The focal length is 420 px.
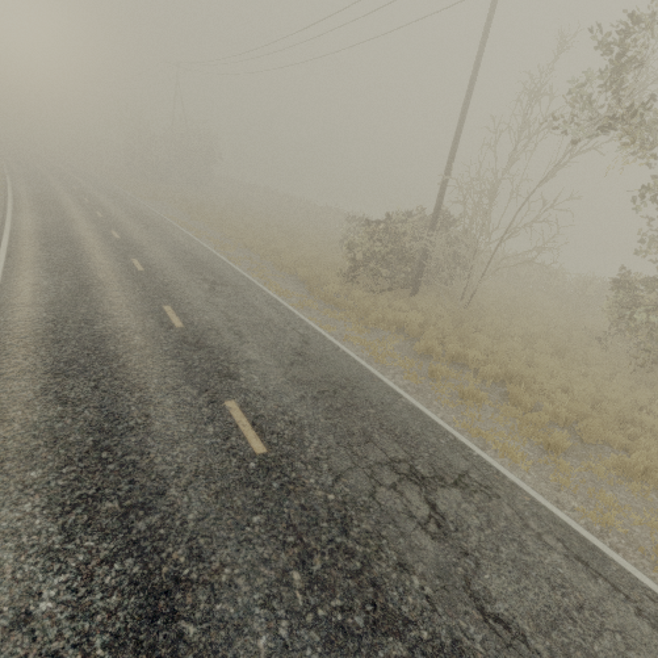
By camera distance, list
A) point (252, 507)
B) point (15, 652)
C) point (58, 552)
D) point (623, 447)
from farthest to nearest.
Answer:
point (623, 447), point (252, 507), point (58, 552), point (15, 652)

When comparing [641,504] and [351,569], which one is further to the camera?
[641,504]

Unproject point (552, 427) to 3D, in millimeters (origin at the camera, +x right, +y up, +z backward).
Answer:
(4692, -2058, -8654)

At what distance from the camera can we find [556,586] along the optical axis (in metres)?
4.83

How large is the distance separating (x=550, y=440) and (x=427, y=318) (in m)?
6.28

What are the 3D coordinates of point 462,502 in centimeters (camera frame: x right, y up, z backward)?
(191, -246, -594)

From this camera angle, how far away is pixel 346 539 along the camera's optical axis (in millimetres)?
4986

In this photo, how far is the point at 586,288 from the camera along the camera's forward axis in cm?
1965

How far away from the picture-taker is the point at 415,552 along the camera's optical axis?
496 centimetres

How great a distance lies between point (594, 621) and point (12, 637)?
562 centimetres

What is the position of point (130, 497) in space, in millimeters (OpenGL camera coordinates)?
(-2371, -2013, -5172)

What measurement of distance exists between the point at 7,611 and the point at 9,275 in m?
10.8

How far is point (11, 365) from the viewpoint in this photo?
300 inches

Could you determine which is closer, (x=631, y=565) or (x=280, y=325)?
(x=631, y=565)

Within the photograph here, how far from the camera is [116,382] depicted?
24.5 feet

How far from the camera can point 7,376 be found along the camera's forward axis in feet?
23.9

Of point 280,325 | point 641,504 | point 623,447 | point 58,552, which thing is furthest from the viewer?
point 280,325

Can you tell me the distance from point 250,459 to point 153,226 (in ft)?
61.4

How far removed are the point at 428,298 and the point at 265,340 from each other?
819cm

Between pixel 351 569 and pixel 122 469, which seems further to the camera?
pixel 122 469

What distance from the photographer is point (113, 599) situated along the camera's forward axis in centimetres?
403

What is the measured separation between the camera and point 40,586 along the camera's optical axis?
161 inches

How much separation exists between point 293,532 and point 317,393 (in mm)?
3410
